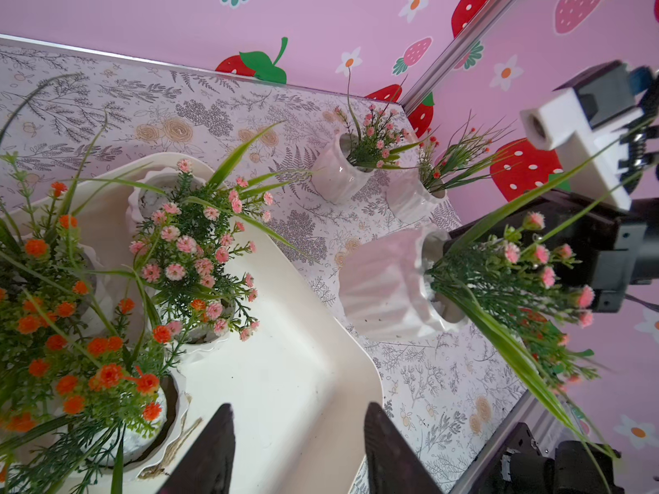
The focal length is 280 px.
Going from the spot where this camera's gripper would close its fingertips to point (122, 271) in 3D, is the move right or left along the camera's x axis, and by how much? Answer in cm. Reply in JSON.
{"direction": "left", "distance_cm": 11.9}

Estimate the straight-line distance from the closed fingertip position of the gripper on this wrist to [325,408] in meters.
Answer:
0.287

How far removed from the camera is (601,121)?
0.169m

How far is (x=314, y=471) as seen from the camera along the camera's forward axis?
29.2 centimetres

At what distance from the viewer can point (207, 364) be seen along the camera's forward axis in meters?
0.290

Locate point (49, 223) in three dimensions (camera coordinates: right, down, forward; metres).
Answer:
(-0.183, -0.014, 0.164)

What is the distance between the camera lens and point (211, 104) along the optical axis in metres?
0.436

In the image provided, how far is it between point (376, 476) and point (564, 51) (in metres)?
0.790

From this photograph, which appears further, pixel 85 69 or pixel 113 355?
pixel 85 69

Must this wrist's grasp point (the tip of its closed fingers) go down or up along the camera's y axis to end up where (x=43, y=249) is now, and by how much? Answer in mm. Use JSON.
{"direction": "up", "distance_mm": 52}

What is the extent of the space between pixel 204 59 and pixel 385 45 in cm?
38.2

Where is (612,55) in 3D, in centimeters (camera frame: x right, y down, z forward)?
(49.1, -31.3, 54.8)

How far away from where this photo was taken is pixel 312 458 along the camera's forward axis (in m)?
0.305

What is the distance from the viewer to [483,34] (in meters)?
0.684

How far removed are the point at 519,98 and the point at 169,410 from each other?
0.814 meters

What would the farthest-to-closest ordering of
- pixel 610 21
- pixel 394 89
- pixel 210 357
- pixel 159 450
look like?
pixel 394 89 > pixel 610 21 > pixel 210 357 > pixel 159 450

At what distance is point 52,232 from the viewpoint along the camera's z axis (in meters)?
0.156

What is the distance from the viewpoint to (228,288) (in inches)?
7.85

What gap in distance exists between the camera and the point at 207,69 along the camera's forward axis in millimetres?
477

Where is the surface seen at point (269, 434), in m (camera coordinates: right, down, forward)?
(-0.069, 0.197, 0.299)

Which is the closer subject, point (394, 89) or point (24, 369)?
point (24, 369)

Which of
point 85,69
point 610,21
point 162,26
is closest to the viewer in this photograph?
point 85,69

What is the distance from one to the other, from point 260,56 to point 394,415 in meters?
0.605

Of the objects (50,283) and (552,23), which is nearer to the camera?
(50,283)

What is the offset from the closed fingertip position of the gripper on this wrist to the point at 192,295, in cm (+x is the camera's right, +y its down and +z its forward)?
(-8.0, -2.4, 7.7)

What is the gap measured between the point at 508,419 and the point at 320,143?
594 millimetres

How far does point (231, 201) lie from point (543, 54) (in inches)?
28.49
